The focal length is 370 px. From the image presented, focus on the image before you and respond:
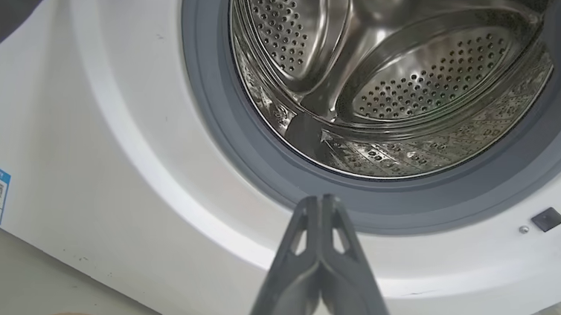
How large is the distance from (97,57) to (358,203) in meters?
0.28

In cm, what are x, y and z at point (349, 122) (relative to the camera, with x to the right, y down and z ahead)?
(13.7, -7.0, 72.8)

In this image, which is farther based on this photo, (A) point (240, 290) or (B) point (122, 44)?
(A) point (240, 290)

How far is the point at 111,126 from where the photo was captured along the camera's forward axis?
0.36 m

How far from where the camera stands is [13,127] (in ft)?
1.27

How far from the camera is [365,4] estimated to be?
61.6cm

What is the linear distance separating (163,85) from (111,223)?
7.48 inches

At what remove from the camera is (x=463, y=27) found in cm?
59.8

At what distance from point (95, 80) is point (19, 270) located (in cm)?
32.1

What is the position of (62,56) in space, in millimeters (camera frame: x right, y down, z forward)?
(-178, -83, 327)

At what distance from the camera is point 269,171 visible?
14.54 inches

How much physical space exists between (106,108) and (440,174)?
33.5 cm

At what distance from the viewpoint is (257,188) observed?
382mm

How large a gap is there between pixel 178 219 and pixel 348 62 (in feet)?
1.42

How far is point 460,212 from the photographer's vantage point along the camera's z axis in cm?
33.5

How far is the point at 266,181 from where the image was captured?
1.231 feet

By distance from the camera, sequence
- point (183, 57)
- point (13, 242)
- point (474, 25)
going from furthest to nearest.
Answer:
point (474, 25) → point (13, 242) → point (183, 57)

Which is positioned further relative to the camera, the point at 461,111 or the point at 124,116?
the point at 461,111

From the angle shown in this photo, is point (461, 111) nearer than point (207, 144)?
No

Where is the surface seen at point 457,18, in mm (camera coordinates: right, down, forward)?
(294, -232, 592)

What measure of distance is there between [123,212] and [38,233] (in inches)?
5.93

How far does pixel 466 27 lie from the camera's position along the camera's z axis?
1.956 ft

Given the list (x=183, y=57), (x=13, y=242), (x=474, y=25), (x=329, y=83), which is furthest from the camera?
(x=329, y=83)
